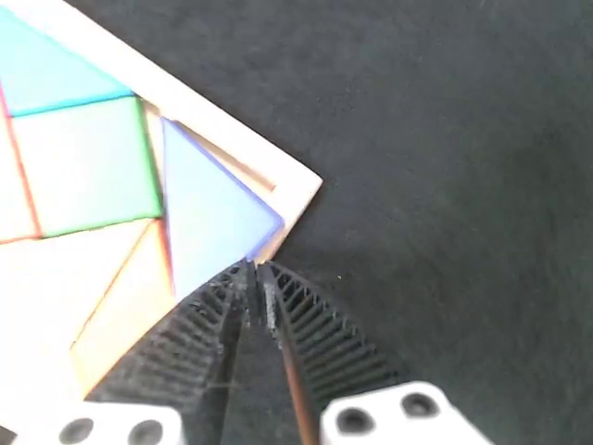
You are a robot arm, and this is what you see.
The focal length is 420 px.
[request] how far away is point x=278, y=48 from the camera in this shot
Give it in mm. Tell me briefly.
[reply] About 134 millimeters.
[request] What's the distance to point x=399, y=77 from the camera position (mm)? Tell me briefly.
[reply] Estimated at 139 millimeters.
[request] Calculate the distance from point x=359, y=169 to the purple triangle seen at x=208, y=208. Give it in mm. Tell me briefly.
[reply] Estimated: 52 millimeters.
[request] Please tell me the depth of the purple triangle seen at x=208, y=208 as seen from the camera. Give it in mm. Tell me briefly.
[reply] It's roughly 137 millimeters from the lens.
